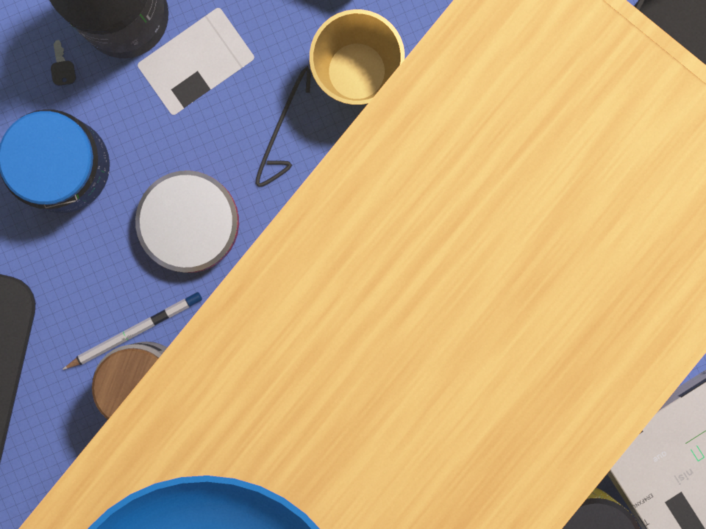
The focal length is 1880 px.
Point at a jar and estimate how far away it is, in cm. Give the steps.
Position in the image: (54, 162)
Endpoints: (54, 109), (54, 211)
Size in pixels = 211 − 109 = 102 px
Actual size ≈ 8.3 cm
Depth = focal length × actual size ÷ size in pixels = 1880 × 8.3 ÷ 102 = 153.0 cm
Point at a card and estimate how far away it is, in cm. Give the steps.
Position in the image: (195, 61)
Endpoints: (154, 90), (237, 32)
Size in pixels = √((237 − 154)² + (90 − 32)²) = 101 px
Actual size ≈ 8.6 cm
Depth = focal length × actual size ÷ size in pixels = 1880 × 8.6 ÷ 101 = 160.1 cm
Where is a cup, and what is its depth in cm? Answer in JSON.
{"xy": [355, 55], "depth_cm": 159.5}
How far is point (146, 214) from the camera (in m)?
1.56
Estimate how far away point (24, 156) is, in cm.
149.8
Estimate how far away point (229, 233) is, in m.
1.56
